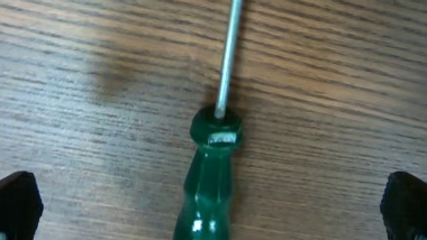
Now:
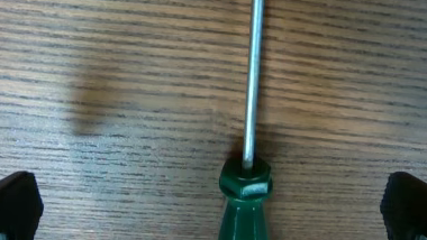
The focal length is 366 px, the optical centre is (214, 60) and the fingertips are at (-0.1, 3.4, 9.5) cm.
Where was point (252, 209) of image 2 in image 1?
[219, 157]
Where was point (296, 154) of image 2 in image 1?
[269, 111]
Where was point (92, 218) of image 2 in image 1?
[64, 155]
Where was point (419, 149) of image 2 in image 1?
[391, 120]
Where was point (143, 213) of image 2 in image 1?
[113, 155]
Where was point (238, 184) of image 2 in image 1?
[208, 131]
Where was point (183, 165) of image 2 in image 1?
[157, 111]
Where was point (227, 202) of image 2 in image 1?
[196, 149]
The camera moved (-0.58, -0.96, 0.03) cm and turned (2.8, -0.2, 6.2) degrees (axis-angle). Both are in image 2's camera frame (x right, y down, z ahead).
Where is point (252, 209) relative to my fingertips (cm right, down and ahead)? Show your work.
Match in image 1: (219, 157)
Lens distortion: small
Without the rotation = (219, 157) rotated by (-2.8, 0.2, -6.2) degrees = (232, 175)
Shift in y = 175 - 209 = -34 px
Pixels from centre = 175 - 60 = 115 px
Depth = (focal length * move down - pixels from centre * move ahead) / shift = (366 * (-0.96) - 115 * 0.03) / (-34) = (-351.36 - 3.45) / (-34) = -354.81 / (-34) = 10.4 cm
Right of the camera = (x - centre x) * depth / focal length = (252 - 214) * 10.4 / 366 = 1.1 cm
Down from the camera = (y - centre y) * depth / focal length = (209 - 60) * 10.4 / 366 = 4.2 cm
From the fingertips = (right, down, depth) - fingertips = (1.1, 4.2, 10.4) - (-0.1, 3.4, 9.5) = (1.2, 0.8, 0.9) cm
Between the fingers? maybe
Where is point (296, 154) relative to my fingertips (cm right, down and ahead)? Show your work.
Match in image 1: (269, 111)
Lens distortion: small
Without the rotation = (269, 111) rotated by (-2.8, 0.2, -6.2) degrees = (277, 123)
Shift in y = 123 - 154 = -31 px
Pixels from centre = 123 - 60 = 63 px
Depth = (focal length * move down - pixels from centre * move ahead) / shift = (366 * (-0.96) - 63 * 0.03) / (-31) = (-351.36 - 1.89) / (-31) = -353.25 / (-31) = 11.4 cm
Right of the camera = (x - centre x) * depth / focal length = (296 - 214) * 11.4 / 366 = 2.6 cm
Down from the camera = (y - centre y) * depth / focal length = (154 - 60) * 11.4 / 366 = 2.9 cm
From the fingertips = (right, down, depth) - fingertips = (2.6, 2.9, 11.4) - (-0.1, 3.4, 9.5) = (2.7, -0.5, 1.9) cm
Between the fingers? no
